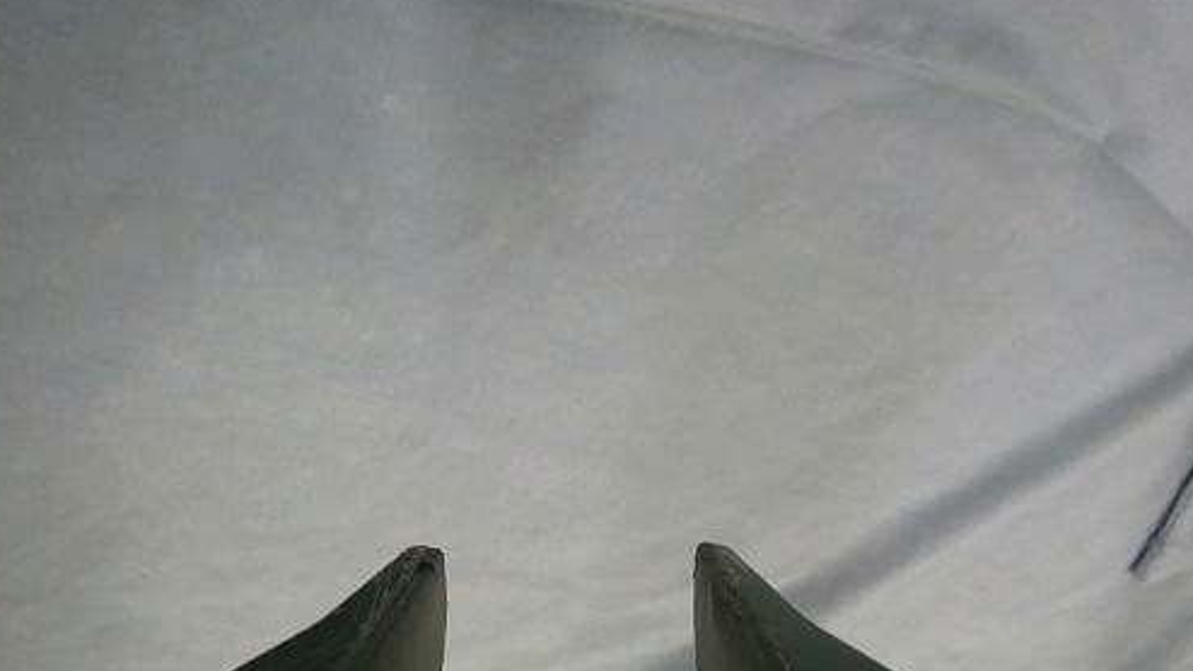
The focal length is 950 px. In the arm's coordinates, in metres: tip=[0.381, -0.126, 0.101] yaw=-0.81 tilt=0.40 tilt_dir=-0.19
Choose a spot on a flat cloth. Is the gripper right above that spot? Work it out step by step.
Flat cloth: pixel (501, 230)
Spot straight below the gripper: (445, 320)
Gap right in the image ≈ 0.014 m
Gap up in the image ≈ 0.020 m
Image right, in the arm's axes = (cos(yaw), sin(yaw)) = (cos(-0.81), sin(-0.81)) = (0.689, -0.724)
Image up, in the arm's axes = (-sin(yaw), cos(yaw)) = (0.724, 0.689)
Move = gap right × image right + gap up × image up = 0.014 × (0.689, -0.724) + 0.020 × (0.724, 0.689) = (0.024, 0.004) m
Goal = tip + move = (0.381, -0.126) + (0.024, 0.004) = (0.405, -0.122) m
Length of the move = √(0.024² + 0.004²) = 0.024 m
Lined up (within 0.02 m)? 0.024 ≥ 0.02, so no
